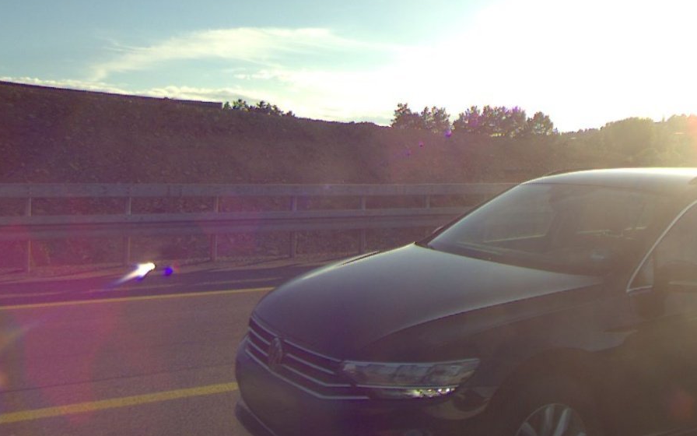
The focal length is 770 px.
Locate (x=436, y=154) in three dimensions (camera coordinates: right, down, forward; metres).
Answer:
(2.65, -1.86, 23.02)

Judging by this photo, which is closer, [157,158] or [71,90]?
[157,158]

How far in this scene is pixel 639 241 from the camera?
5.58 m

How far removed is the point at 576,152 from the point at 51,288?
70.6 feet

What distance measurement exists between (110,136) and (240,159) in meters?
3.24

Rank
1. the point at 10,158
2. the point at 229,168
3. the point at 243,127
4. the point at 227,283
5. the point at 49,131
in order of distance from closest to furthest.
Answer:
1. the point at 227,283
2. the point at 10,158
3. the point at 49,131
4. the point at 229,168
5. the point at 243,127

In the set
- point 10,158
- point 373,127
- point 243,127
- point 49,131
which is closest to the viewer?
point 10,158

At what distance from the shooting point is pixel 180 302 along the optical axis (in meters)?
8.09

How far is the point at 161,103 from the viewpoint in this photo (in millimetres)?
20178

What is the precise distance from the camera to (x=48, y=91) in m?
19.3

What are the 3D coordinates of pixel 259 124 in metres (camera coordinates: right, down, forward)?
(-2.46, -2.47, 21.00)

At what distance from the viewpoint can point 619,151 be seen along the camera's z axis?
29.2 m

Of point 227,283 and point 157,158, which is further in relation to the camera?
point 157,158

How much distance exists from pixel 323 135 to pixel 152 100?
4.82 metres

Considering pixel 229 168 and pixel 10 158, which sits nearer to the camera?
pixel 10 158

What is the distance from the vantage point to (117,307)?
784 cm

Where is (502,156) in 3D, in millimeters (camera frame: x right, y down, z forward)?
(4849, -1877, 24064)

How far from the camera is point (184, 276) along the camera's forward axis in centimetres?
988

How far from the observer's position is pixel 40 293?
8.49 meters

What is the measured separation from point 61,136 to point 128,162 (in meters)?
1.64

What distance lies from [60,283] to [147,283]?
105 centimetres

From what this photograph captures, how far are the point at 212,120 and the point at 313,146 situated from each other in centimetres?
283

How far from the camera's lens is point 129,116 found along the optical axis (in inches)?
763
